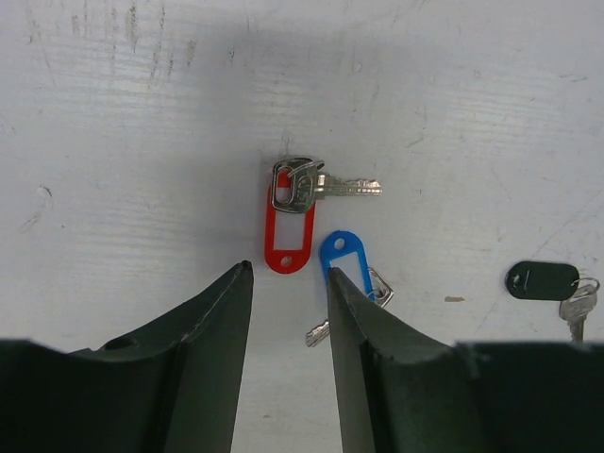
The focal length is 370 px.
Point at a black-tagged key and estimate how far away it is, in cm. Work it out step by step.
Position in the image: (538, 280)
Endpoints: (540, 299), (543, 261)
Size in pixels = sqrt((543 - 540)^2 + (299 - 261)^2) = 38 px
Physical size: about 2.2 cm
Distance = focal length * physical size / size in pixels = 370 * 2.2 / 38 = 21.4 cm
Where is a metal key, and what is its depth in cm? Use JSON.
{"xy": [576, 309], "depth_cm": 22.5}
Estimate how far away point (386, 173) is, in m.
0.171
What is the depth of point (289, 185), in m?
0.161
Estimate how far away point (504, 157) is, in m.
0.180
